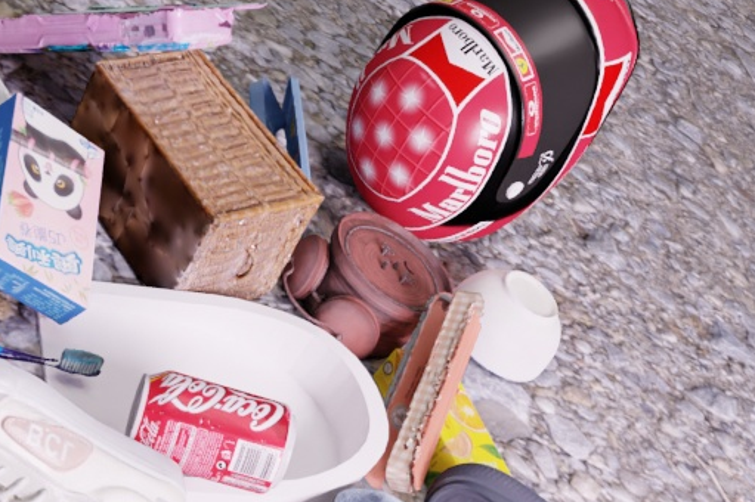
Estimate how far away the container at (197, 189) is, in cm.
108.7
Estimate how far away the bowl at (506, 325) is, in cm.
126.3
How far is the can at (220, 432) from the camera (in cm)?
90.4
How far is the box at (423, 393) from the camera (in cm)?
107.4
